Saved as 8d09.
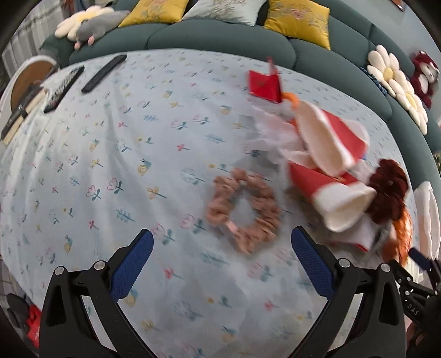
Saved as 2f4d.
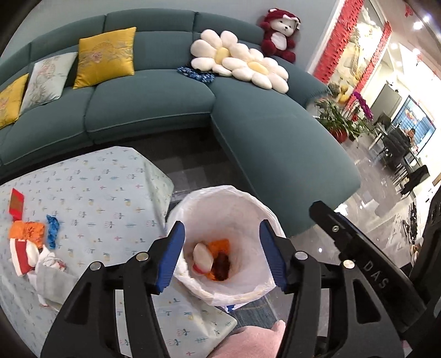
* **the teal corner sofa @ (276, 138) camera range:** 68.5 centimetres
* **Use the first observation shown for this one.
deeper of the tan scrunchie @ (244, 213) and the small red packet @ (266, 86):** the small red packet
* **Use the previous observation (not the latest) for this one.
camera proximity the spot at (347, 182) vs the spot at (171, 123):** the spot at (347, 182)
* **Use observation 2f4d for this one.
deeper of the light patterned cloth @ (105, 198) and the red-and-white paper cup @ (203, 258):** the red-and-white paper cup
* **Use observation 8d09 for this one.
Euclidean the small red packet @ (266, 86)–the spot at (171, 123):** 18.3 centimetres
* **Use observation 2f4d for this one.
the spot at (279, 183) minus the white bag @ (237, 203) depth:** 15.4 centimetres
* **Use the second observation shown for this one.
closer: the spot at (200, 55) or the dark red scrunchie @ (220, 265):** the dark red scrunchie @ (220, 265)
